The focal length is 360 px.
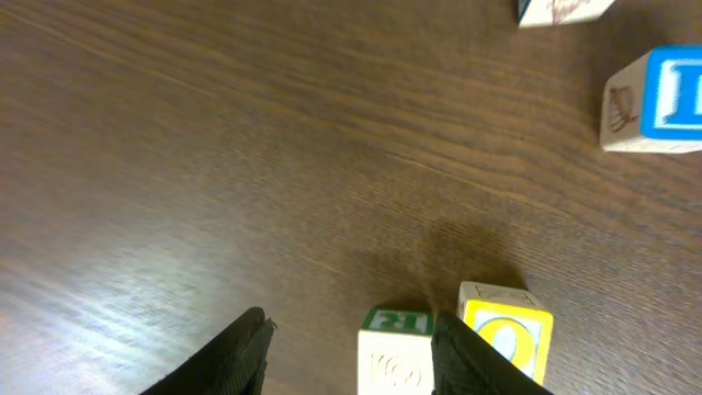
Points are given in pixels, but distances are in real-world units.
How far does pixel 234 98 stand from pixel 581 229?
7.12 inches

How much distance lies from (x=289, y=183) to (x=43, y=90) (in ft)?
0.579

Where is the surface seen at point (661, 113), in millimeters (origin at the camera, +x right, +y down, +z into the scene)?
(107, -28, 120)

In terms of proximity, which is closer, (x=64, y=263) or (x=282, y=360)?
(x=282, y=360)

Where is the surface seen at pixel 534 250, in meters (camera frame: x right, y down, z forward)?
(0.083, 0.024, 0.158)

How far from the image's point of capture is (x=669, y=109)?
0.393 feet

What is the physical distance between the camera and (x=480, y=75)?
163mm

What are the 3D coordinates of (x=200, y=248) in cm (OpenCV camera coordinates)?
(-8.1, 2.9, 19.5)

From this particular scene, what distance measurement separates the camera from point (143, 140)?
205mm

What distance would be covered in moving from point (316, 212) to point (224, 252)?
0.057m

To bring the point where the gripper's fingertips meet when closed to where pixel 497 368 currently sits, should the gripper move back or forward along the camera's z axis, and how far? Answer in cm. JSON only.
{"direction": "back", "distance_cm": 3.2}

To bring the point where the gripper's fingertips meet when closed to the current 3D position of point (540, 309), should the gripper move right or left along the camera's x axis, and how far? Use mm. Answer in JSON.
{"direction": "right", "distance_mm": 71}

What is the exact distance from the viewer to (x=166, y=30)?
202 millimetres

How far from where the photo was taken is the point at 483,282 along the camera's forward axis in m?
0.163

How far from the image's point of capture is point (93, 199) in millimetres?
212

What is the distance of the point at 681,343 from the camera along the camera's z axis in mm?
145

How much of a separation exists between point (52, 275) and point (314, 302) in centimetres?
17.1

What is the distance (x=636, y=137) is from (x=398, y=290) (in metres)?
0.113

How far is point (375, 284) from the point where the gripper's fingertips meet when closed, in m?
0.080

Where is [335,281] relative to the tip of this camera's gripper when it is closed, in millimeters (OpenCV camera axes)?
(-6, 8, 83)

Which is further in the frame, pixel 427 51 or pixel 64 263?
pixel 64 263

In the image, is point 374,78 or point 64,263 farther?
point 64,263

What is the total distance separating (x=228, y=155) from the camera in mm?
192

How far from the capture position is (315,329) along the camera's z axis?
180mm

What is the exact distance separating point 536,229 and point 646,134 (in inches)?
2.14
